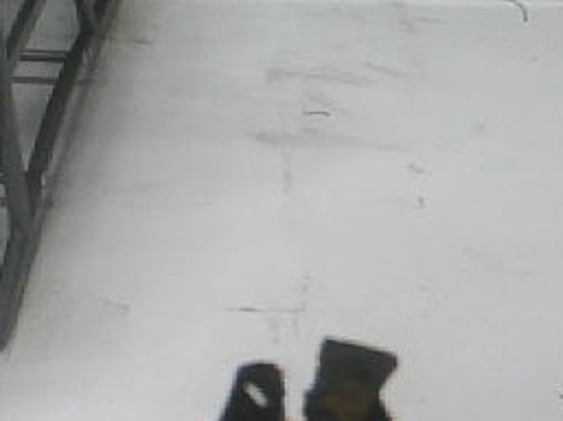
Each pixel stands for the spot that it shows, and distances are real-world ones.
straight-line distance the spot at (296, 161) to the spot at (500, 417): 176 mm
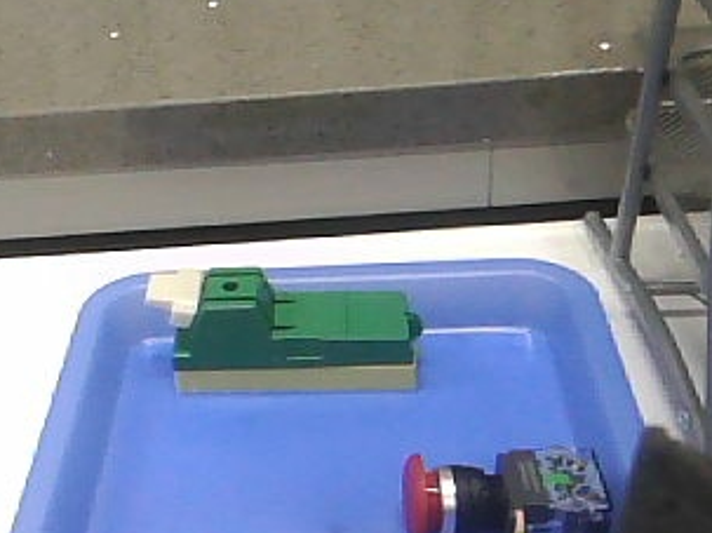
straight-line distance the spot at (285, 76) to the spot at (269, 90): 19 mm
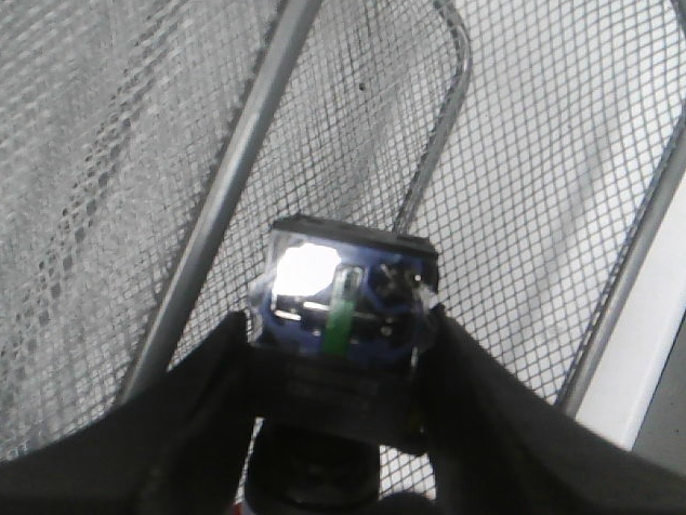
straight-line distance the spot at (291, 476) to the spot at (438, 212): 166 mm
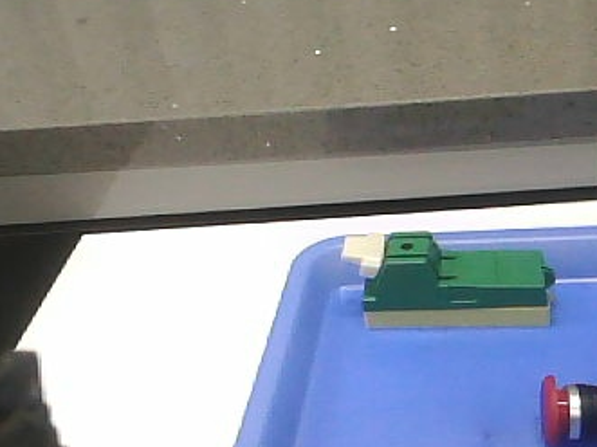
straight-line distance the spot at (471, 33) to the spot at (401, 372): 331 mm
